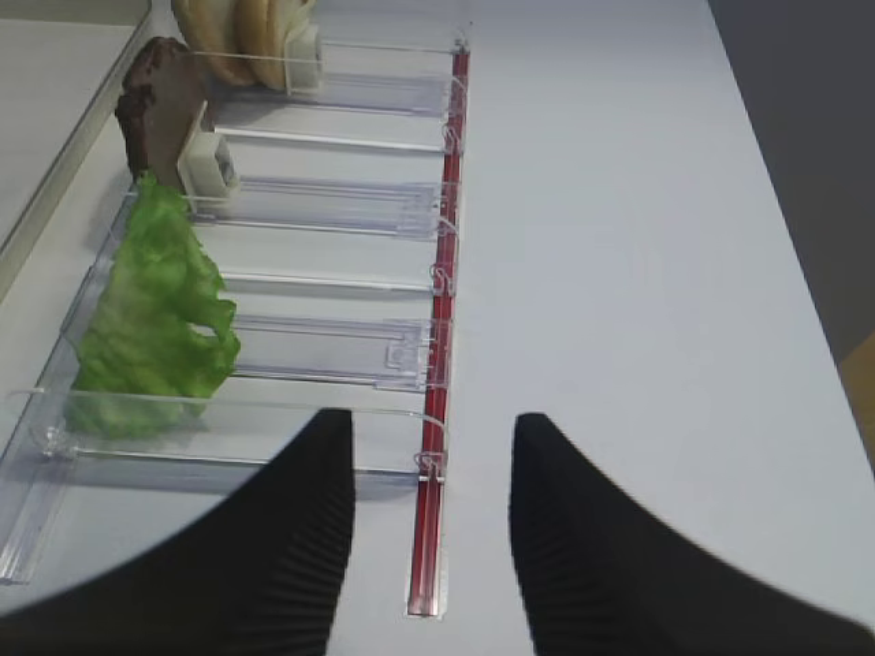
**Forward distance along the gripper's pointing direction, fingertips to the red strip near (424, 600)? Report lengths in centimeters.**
I'd say 10.1 cm.

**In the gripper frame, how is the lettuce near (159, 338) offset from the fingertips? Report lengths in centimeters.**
You'd move 11.6 cm to the left, 4.6 cm down and 15.0 cm forward.

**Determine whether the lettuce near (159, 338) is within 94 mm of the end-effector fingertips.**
No.

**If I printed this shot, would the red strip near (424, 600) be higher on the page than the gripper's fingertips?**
No.

